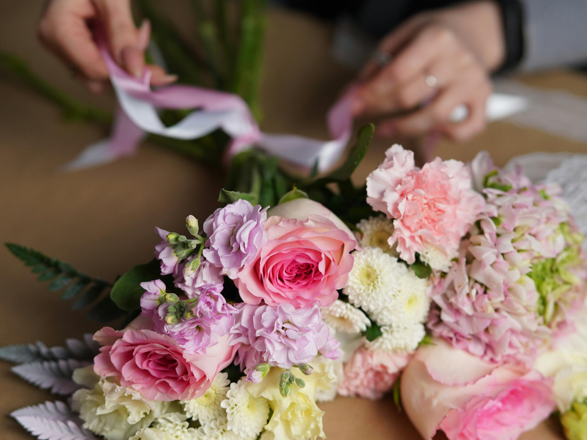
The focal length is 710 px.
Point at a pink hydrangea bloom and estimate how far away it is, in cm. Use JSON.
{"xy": [513, 275], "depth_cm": 33.9}
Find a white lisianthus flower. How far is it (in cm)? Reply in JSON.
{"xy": [581, 352], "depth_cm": 38.6}
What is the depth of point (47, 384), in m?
0.38
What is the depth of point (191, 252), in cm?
31.2
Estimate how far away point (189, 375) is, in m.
0.32
